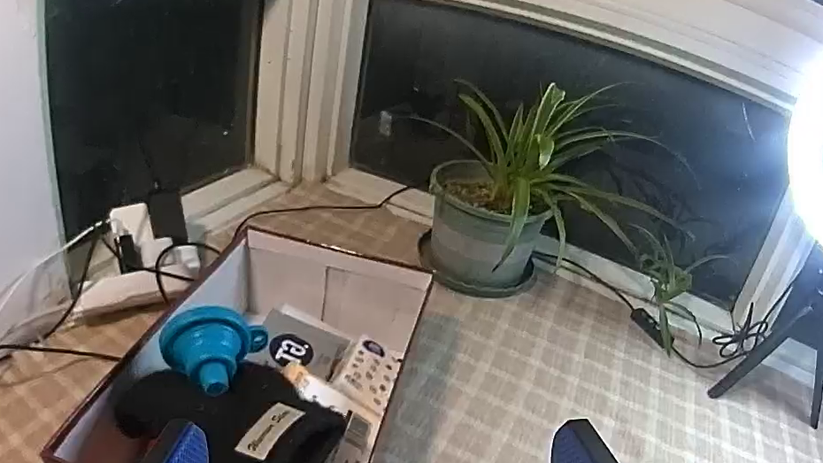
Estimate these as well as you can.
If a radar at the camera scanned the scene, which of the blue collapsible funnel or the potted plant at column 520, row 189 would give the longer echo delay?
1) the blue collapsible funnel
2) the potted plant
2
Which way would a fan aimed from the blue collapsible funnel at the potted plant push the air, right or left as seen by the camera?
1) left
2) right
2
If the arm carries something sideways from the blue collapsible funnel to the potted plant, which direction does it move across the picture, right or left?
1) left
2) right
2
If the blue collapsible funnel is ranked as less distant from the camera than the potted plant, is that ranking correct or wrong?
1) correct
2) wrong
1
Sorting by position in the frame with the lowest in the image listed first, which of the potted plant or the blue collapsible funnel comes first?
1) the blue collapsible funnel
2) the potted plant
1
